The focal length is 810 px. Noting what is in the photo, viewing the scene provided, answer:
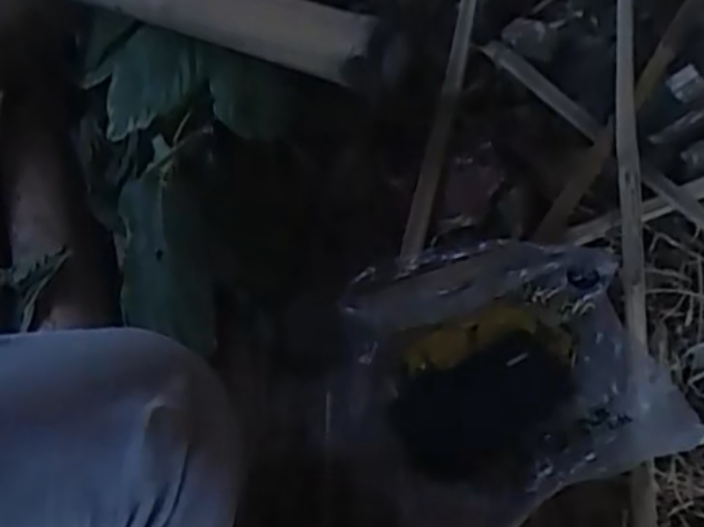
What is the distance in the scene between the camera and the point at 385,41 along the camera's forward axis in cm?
64.1

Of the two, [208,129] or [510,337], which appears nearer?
[208,129]

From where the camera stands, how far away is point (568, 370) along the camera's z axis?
28.95 inches

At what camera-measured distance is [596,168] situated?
86.6cm

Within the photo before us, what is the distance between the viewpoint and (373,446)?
2.302ft

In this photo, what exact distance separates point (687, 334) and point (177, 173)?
1.663 ft

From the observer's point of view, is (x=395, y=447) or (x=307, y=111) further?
(x=307, y=111)

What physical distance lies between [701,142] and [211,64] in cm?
54.3

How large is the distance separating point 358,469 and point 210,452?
264 millimetres

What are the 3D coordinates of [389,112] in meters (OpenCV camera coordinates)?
(0.035, -0.141, 0.757)

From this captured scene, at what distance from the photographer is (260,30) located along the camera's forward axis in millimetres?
627

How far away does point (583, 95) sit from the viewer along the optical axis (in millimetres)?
946

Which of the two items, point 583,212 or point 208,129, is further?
point 583,212

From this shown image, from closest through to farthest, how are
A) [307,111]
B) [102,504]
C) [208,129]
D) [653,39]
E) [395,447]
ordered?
[102,504]
[208,129]
[395,447]
[307,111]
[653,39]

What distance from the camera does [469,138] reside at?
0.868m

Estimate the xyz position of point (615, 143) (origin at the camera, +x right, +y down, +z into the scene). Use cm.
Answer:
(28.0, -12.7, 86.8)

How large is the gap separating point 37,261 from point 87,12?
0.823 ft

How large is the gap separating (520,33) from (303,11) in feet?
1.582

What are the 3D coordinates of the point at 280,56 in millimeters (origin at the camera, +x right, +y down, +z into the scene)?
(-55, -159, 623)

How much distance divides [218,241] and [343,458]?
21.7cm

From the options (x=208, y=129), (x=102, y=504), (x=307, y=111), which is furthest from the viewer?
(x=307, y=111)

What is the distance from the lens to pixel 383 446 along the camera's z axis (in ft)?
2.303

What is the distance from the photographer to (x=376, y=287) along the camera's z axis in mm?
752
